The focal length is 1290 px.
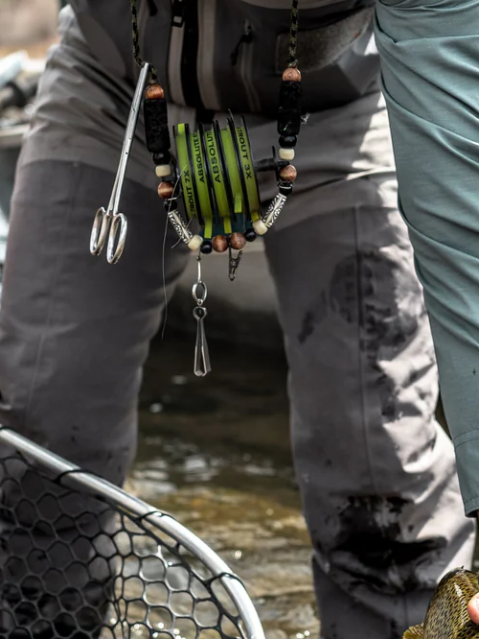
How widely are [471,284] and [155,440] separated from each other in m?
2.89

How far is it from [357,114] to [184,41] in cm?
40

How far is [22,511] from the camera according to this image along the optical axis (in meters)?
2.55

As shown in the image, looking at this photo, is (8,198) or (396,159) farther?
(8,198)

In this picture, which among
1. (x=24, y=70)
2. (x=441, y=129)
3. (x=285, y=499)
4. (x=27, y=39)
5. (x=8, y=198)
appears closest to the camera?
(x=441, y=129)

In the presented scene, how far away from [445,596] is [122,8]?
1.24 metres

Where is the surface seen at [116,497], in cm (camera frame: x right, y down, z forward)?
(-19, 28, 204)

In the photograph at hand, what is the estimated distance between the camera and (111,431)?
2.58 m

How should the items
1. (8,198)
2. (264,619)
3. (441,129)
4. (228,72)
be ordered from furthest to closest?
(8,198)
(264,619)
(228,72)
(441,129)

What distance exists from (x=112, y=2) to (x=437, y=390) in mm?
1012

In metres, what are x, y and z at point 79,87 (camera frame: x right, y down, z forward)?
(-0.32, -0.46, 2.54)

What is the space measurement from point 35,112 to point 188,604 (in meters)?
1.36

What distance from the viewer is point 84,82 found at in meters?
2.54

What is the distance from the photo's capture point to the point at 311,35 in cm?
224

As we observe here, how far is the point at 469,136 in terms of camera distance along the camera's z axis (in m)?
1.80

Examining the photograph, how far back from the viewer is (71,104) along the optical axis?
2564 millimetres

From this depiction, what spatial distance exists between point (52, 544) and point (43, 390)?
29 cm

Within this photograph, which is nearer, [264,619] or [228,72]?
[228,72]

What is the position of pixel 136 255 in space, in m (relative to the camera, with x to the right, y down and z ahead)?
(-0.20, -0.13, 2.54)

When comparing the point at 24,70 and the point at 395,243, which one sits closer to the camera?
the point at 395,243

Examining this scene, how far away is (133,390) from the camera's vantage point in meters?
2.61

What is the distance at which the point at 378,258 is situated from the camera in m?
2.44

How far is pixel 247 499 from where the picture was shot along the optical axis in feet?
13.3
